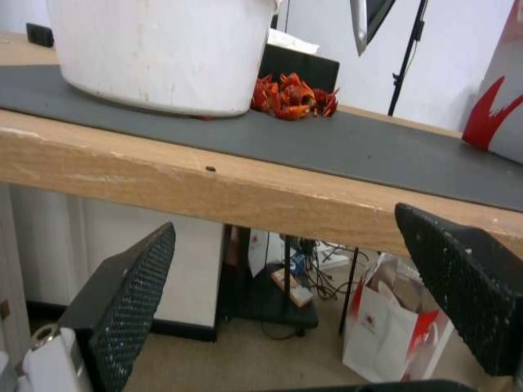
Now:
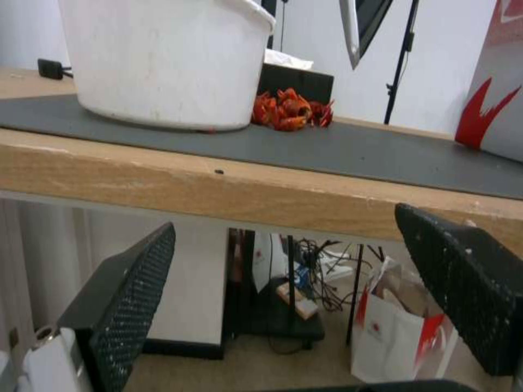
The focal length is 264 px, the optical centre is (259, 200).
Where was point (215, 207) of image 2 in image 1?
[205, 208]
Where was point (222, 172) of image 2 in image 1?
[213, 170]
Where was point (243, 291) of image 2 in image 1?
[238, 274]
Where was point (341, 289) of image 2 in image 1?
[337, 278]
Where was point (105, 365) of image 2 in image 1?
on the gripper
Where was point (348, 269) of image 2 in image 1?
[344, 258]
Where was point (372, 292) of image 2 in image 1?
[367, 284]
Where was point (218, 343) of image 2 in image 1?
[212, 325]
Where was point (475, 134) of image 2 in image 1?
[484, 135]
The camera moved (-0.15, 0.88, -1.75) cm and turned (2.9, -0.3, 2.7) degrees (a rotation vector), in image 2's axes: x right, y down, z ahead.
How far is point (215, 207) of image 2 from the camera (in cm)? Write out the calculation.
Same point in image 1: (205, 208)
Lens distortion: small
With the camera's turn undone = (205, 208) rotated by (-2.9, 0.3, -2.7) degrees = (207, 224)
Shift in y = 224 − 207 = 17 px
Pixels from centre = 224 − 200 = 24 px
Depth = (focal length × move down − pixels from centre × move ahead) / shift = (264 × 0.88 − 24 × (-1.75)) / 17 = (232.32 − (-42)) / 17 = 274.32 / 17 = 16.1 cm
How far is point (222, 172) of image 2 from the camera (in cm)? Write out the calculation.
Same point in image 1: (213, 170)
Lens distortion: small, but non-square pixels can throw off triangulation
Depth by eye ≈ 16.0 cm
